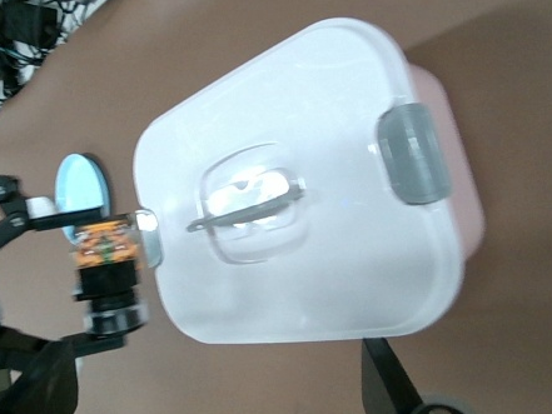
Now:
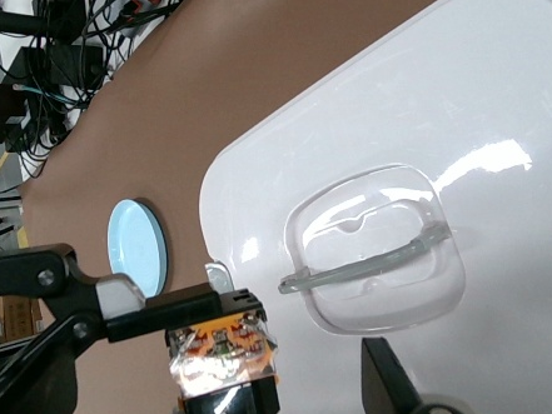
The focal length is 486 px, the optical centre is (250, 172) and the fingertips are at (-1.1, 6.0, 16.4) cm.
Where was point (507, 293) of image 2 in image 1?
[333, 235]
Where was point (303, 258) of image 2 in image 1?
[208, 207]
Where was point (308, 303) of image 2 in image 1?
[211, 241]
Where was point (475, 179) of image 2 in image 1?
[319, 157]
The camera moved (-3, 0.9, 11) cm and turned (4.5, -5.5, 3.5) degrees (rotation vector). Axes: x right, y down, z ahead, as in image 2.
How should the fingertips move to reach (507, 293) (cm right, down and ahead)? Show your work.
In image 1: (333, 235)
Lens distortion: small
Without the rotation = (333, 235) rotated by (-4.5, 5.5, -3.5) degrees = (388, 269)
Parallax in x = 388 - 507 = -119 px
Pixels from centre = 388 - 250 = 138 px
Depth = (focal length · move right - pixels from centre · move ahead) / parallax = (486 · (-3) - 138 · 11) / (-119) = (-1458 - 1518) / (-119) = -2976 / (-119) = 25.0 cm
Right of the camera = (x - centre x) · depth / focal length = (507 - 250) · 25.0 / 486 = 13.2 cm
Down from the camera = (y - centre y) · depth / focal length = (293 - 172) · 25.0 / 486 = 6.2 cm
Offset = (right, down, depth) - fingertips = (13.2, 6.2, 25.0) - (-1.1, 6.0, 16.4) = (14.3, 0.2, 8.6) cm
Between the fingers? no
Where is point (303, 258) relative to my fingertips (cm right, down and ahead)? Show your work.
In image 1: (208, 207)
Lens distortion: small
Without the rotation = (208, 207) rotated by (-4.5, 5.5, -3.5) degrees = (258, 247)
Parallax in x = 258 - 303 = -45 px
Pixels from centre = 258 - 250 = 8 px
Depth = (focal length · move right - pixels from centre · move ahead) / parallax = (486 · (-3) - 8 · 11) / (-45) = (-1458 - 88) / (-45) = -1546 / (-45) = 34.4 cm
Right of the camera = (x - centre x) · depth / focal length = (303 - 250) · 34.4 / 486 = 3.8 cm
Down from the camera = (y - centre y) · depth / focal length = (258 - 172) · 34.4 / 486 = 6.1 cm
Offset = (right, down, depth) - fingertips = (3.8, 6.1, 34.4) - (-1.1, 6.0, 16.4) = (4.9, 0.1, 18.0) cm
Between the fingers? no
